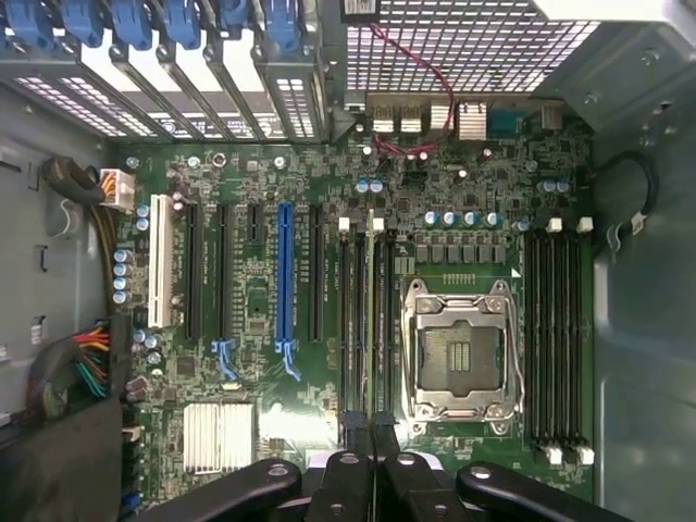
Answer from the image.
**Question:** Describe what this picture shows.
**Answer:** A black gripper reaches into an open computer case, holding a thin upright board over a green motherboard with a metal-framed socket and several long slots.

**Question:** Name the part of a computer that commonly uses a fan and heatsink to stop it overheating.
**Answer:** The CPU

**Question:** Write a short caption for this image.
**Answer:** A gripper at work inside an open desktop computer.

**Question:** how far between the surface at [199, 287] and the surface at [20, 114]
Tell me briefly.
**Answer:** ~5.2 in

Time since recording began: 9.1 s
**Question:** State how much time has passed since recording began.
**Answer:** 9.1 s

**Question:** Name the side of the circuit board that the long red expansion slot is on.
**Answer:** The long coloured slot is blue, not red.

